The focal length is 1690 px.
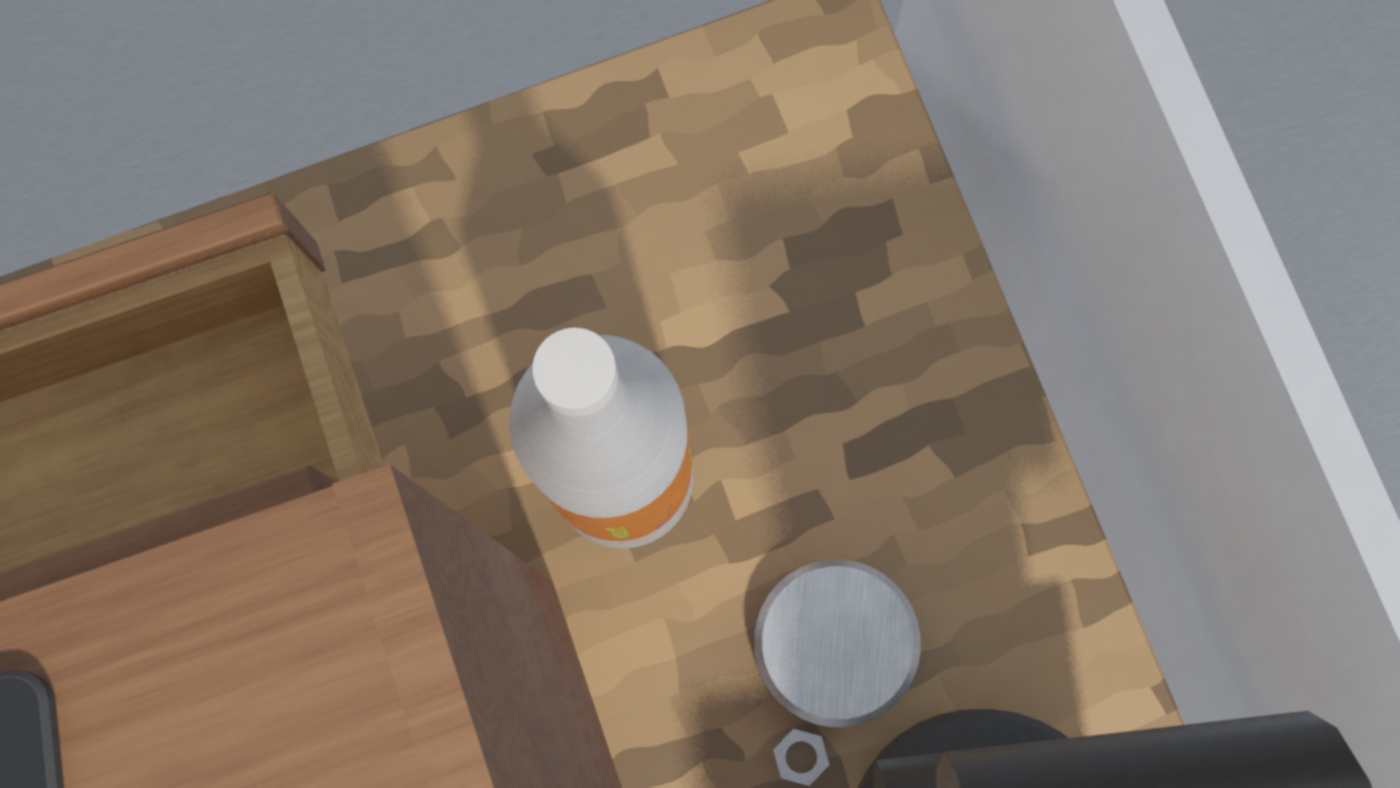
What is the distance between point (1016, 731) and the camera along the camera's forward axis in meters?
0.851

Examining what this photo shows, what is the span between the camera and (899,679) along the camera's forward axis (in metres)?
0.856

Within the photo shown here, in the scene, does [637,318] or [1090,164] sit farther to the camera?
[637,318]

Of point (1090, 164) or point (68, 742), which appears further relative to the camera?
point (1090, 164)

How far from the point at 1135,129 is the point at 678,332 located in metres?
0.282

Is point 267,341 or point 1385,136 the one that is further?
point 1385,136

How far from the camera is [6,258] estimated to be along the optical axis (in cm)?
157.9

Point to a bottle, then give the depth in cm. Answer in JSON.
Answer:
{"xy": [604, 437], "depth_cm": 67.8}

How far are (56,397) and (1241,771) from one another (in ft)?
1.446

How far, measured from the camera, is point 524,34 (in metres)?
1.612

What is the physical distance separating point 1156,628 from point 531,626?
47.5cm

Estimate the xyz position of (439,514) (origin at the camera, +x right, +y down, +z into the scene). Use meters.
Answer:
(-0.081, 0.038, 0.529)

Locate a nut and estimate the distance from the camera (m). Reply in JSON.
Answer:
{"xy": [818, 763], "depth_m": 0.870}

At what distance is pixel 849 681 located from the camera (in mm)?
856

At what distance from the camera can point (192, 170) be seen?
1.592 meters

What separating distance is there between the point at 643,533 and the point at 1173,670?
36.7 cm

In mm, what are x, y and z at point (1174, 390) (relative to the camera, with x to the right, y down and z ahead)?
(233, -2, 830)

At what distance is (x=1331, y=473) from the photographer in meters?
0.686

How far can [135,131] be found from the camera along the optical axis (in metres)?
1.600
